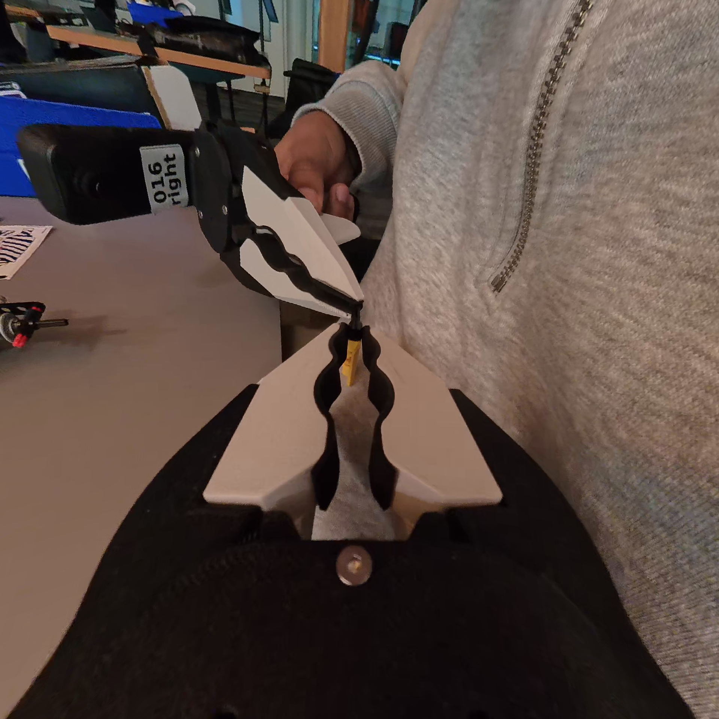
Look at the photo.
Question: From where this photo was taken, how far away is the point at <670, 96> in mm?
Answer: 64 millimetres

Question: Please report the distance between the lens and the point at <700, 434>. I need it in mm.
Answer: 63 millimetres

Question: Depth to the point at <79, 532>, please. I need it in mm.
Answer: 152 millimetres

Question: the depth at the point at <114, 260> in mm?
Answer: 314 millimetres

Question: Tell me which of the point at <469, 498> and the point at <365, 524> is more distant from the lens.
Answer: The point at <365, 524>

